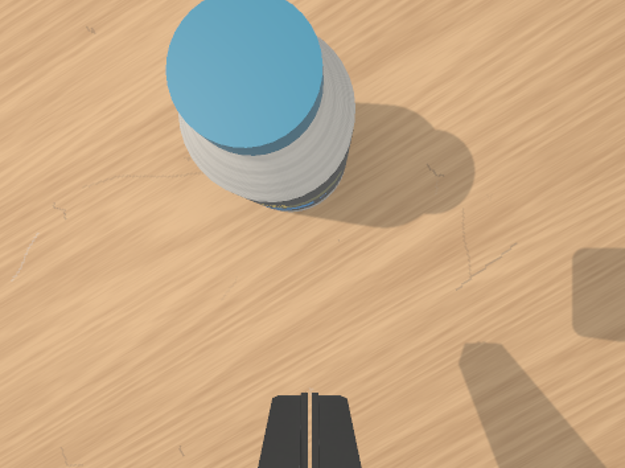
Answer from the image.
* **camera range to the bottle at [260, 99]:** 126 mm
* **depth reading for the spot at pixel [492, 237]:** 264 mm
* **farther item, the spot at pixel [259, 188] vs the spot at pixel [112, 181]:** the spot at pixel [112, 181]
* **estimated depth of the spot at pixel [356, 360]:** 266 mm
